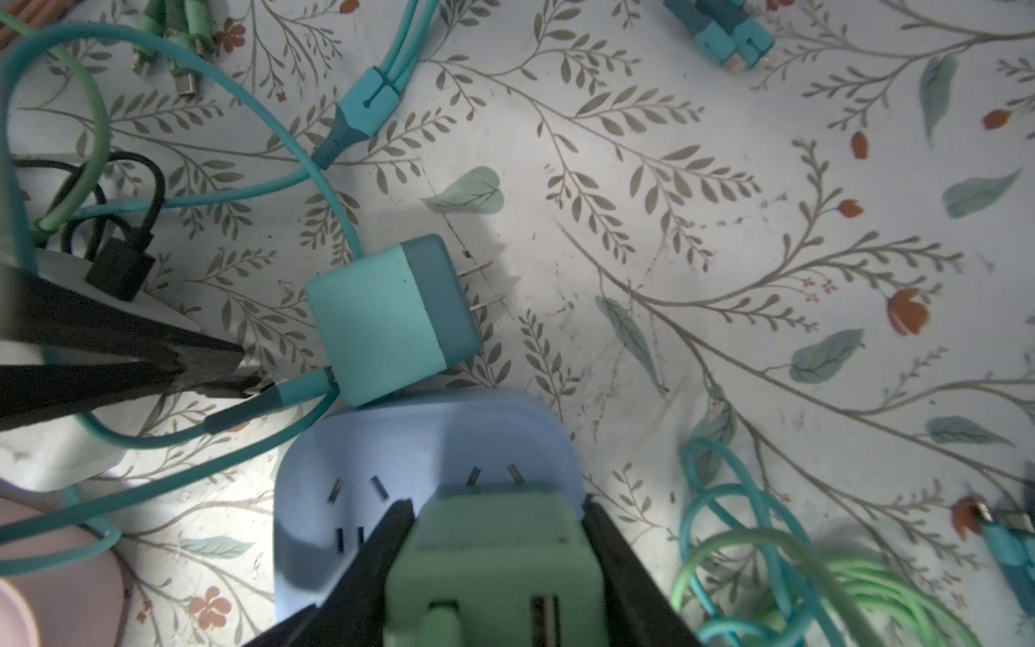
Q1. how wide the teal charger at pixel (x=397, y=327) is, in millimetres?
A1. 45 millimetres

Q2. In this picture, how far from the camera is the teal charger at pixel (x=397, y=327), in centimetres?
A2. 11.4 centimetres

